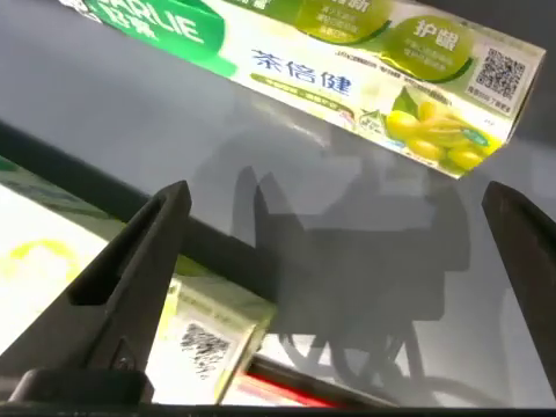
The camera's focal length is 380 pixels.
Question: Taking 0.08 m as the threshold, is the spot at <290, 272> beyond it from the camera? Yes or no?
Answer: yes

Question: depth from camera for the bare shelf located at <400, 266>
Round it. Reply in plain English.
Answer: The bare shelf located at <400, 266> sits about 0.17 m away.

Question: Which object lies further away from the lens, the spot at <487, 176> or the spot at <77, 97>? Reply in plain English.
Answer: The spot at <77, 97> is the farther one.

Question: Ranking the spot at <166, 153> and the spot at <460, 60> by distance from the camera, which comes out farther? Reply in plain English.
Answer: The spot at <166, 153> is farther.

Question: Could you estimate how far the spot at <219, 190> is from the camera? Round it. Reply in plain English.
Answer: Maybe 0.19 m.

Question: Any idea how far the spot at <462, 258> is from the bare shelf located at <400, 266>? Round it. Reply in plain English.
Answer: Straight line: 0.03 m.

